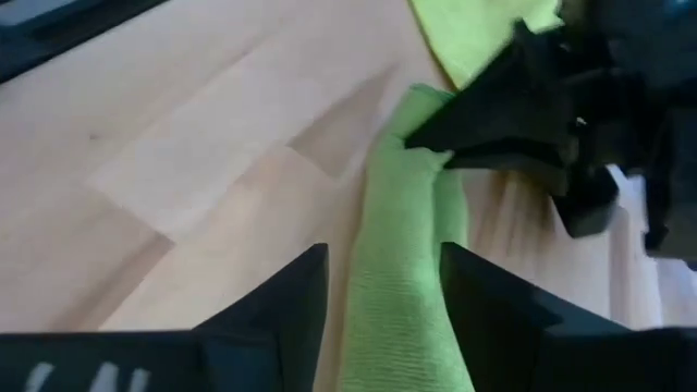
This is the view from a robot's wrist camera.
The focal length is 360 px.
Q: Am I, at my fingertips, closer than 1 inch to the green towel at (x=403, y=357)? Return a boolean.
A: False
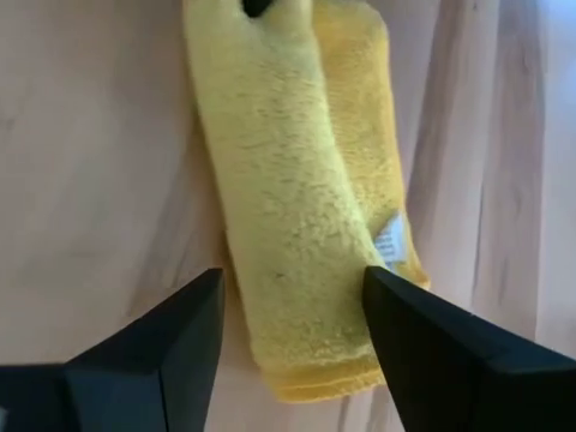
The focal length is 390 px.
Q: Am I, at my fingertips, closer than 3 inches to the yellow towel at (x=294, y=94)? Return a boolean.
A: True
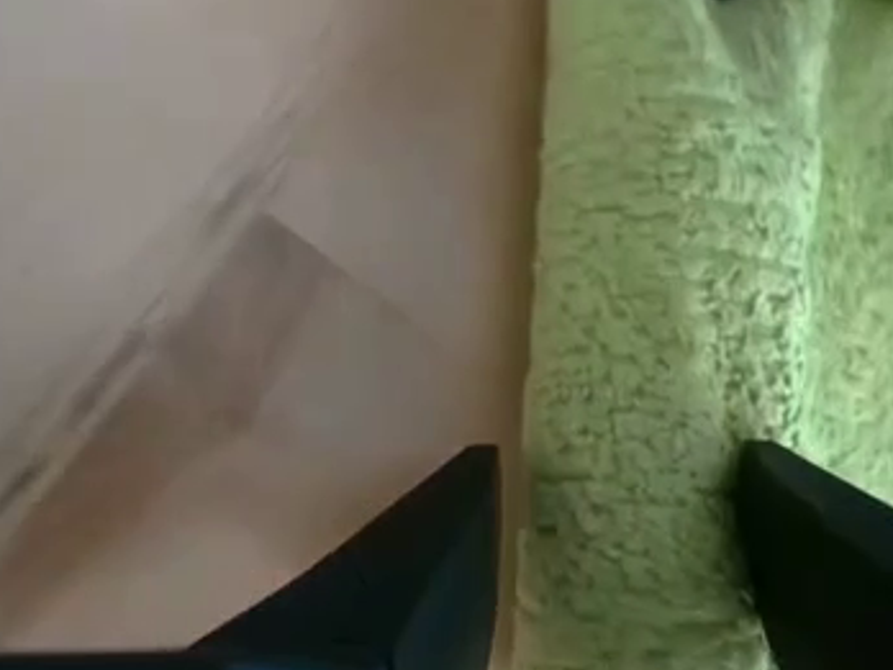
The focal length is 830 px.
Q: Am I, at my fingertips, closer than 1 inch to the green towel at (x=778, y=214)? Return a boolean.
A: False
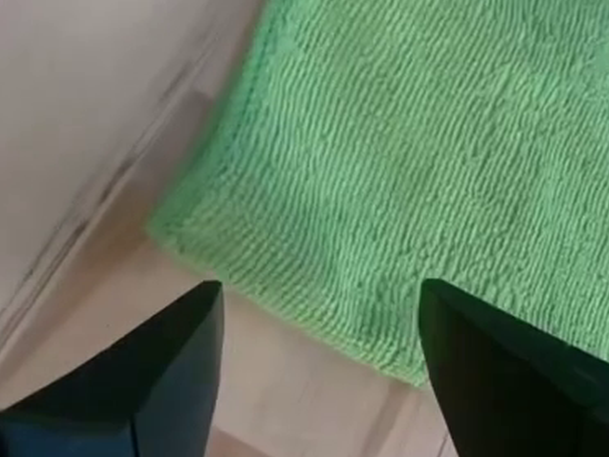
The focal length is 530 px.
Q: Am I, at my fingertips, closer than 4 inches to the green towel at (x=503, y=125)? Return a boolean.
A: True
